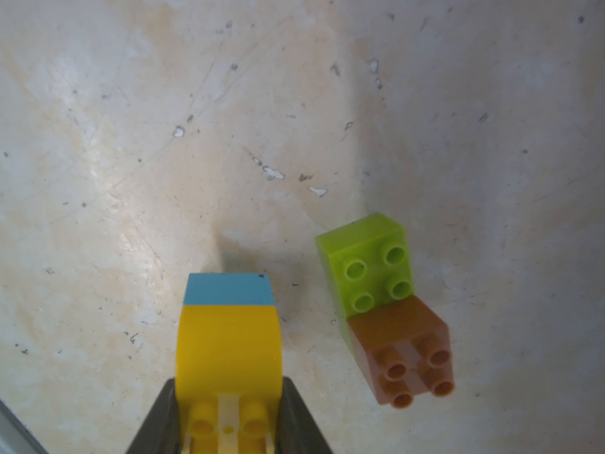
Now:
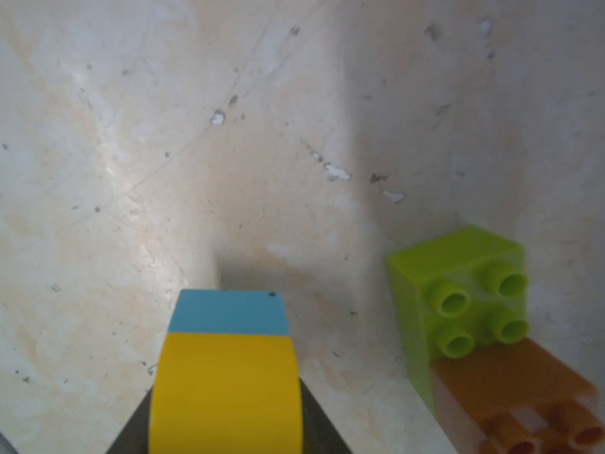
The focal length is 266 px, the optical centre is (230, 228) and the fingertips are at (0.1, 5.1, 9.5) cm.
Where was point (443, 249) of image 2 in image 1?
[353, 231]
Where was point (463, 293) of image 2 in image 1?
[361, 262]
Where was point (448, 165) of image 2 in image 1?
[357, 167]
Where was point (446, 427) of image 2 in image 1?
[362, 368]
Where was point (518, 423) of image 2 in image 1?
[397, 352]
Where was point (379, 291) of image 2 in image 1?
[313, 266]
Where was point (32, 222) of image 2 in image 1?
[29, 216]
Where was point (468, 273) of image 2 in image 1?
[366, 247]
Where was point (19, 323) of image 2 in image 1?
[19, 302]
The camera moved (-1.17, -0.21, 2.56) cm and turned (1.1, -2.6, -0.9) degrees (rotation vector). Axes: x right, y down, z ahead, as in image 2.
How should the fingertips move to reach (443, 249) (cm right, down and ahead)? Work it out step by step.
Same point in image 1: (353, 231)
Lens distortion: small
With the camera's turn undone = (353, 231) rotated by (-1.1, 2.6, 0.9) degrees = (368, 238)
Shift in x = 368 − 443 = -75 px
Pixels from centre = 368 − 230 = 138 px
Depth = (focal length × move right − pixels from centre × move ahead) ÷ shift = (266 × (-1.17) − 138 × 2.56) ÷ (-75) = (-311.22 − 353.28) ÷ (-75) = -664.5 ÷ (-75) = 8.9 cm
Right of the camera = (x − centre x) × depth ÷ focal length = (443 − 230) × 8.9 ÷ 266 = 7.1 cm
Down from the camera = (y − centre y) × depth ÷ focal length = (249 − 228) × 8.9 ÷ 266 = 0.7 cm
Offset = (right, down, depth) − fingertips = (7.1, 0.7, 8.9) − (0.1, 5.1, 9.5) = (7.0, -4.4, -0.6) cm
Between the fingers? no
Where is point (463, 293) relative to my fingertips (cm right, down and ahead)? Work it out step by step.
Same point in image 1: (361, 262)
Lens distortion: small
With the camera's turn undone = (361, 262) rotated by (-1.1, 2.6, 0.9) degrees = (376, 270)
Shift in x = 376 − 463 = -87 px
Pixels from centre = 376 − 230 = 146 px
Depth = (focal length × move right − pixels from centre × move ahead) ÷ shift = (266 × (-1.17) − 146 × 2.56) ÷ (-87) = (-311.22 − 373.76) ÷ (-87) = -684.98 ÷ (-87) = 7.9 cm
Right of the camera = (x − centre x) × depth ÷ focal length = (463 − 230) × 7.9 ÷ 266 = 6.9 cm
Down from the camera = (y − centre y) × depth ÷ focal length = (293 − 228) × 7.9 ÷ 266 = 1.9 cm
Offset = (right, down, depth) − fingertips = (6.9, 1.9, 7.9) − (0.1, 5.1, 9.5) = (6.8, -3.2, -1.6) cm
Between the fingers? no
